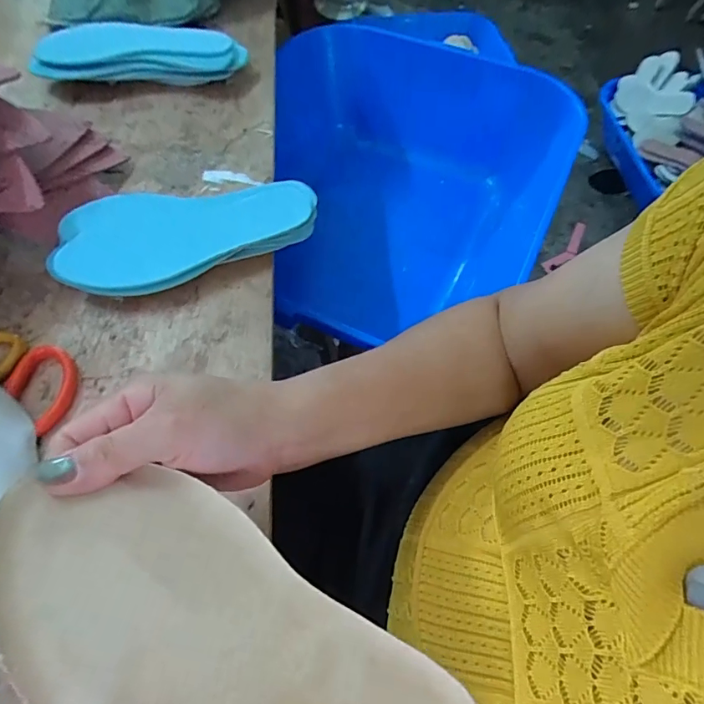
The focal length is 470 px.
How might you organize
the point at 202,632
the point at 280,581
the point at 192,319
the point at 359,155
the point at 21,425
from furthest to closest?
the point at 359,155, the point at 192,319, the point at 21,425, the point at 280,581, the point at 202,632

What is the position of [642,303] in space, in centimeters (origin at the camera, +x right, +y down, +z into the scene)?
(14.8, -2.5, 23.7)

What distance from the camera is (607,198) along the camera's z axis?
4.812 ft

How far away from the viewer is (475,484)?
1.073 feet

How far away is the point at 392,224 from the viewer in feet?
3.76

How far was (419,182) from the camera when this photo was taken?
104.1 cm

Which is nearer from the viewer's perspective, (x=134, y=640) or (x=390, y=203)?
(x=134, y=640)

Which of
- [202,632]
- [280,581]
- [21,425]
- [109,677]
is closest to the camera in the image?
[109,677]

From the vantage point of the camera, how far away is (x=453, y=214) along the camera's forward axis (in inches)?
43.37

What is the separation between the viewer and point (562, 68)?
191.8 centimetres

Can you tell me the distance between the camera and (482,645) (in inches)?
10.34

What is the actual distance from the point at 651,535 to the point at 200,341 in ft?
1.10

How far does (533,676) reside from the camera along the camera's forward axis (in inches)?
8.32

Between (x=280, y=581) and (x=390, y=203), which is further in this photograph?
(x=390, y=203)

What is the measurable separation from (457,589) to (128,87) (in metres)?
0.63

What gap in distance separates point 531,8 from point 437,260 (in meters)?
1.52

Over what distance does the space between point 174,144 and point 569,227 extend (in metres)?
1.24

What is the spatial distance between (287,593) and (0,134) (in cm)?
43.2

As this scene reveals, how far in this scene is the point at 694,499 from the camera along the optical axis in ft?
0.55

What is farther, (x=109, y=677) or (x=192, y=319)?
(x=192, y=319)

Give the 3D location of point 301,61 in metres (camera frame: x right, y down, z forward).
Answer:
(-0.098, -0.562, 0.900)

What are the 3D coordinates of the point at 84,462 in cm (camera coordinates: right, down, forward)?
(-12.3, 5.1, 21.5)

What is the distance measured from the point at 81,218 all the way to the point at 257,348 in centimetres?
20.3
